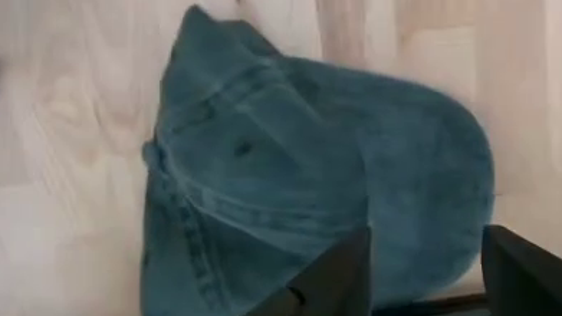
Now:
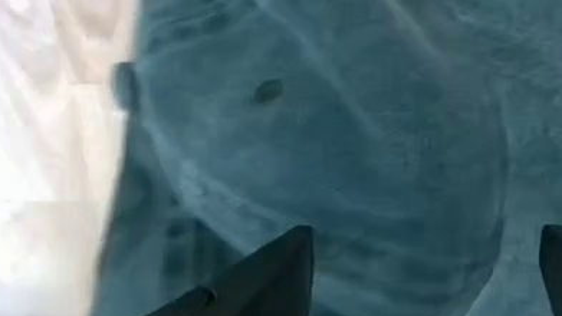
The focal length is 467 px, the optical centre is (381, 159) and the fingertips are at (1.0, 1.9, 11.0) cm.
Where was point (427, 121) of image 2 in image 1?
[326, 152]
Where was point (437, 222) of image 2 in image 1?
[336, 199]
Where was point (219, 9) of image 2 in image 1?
[211, 109]
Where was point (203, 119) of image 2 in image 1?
[213, 165]
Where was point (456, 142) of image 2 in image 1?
[342, 162]
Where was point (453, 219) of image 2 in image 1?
[344, 196]
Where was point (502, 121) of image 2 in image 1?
[359, 149]
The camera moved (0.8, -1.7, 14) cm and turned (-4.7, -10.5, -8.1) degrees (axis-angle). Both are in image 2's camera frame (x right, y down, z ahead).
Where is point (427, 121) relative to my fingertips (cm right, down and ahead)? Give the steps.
In image 1: (326, 152)
Lens distortion: small, but the parallax is too slight for a reliable depth
Depth by eye ~ 15.0 cm
Right of the camera = (x - centre x) * depth / focal length = (427 - 381) * 15.0 / 467 = 1.5 cm
Down from the camera = (y - centre y) * depth / focal length = (121 - 159) * 15.0 / 467 = -1.2 cm
From the fingertips = (right, down, depth) - fingertips = (1.5, -1.2, 15.0) - (1.0, 1.9, 11.0) = (0.5, -3.1, 4.0) cm
Is that point where the fingertips would close? no
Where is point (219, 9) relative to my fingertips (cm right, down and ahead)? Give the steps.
In image 1: (211, 109)
Lens distortion: small
Without the rotation = (211, 109) rotated by (4.7, 10.5, 8.1) degrees = (312, 56)
Parallax in x = 312 - 219 = 93 px
Pixels from centre = 312 - 381 = -69 px
Depth = (focal length * move right - pixels from centre * move ahead) / parallax = (467 * 0.8 - (-69) * 14) / 93 = (373.6 - (-966)) / 93 = 1339.6 / 93 = 14.4 cm
Right of the camera = (x - centre x) * depth / focal length = (219 - 381) * 14.4 / 467 = -5.0 cm
Down from the camera = (y - centre y) * depth / focal length = (9 - 159) * 14.4 / 467 = -4.6 cm
From the fingertips = (right, down, depth) - fingertips = (-5.0, -4.6, 14.4) - (1.0, 1.9, 11.0) = (-6.0, -6.5, 3.4) cm
Is that point where the fingertips would close? no
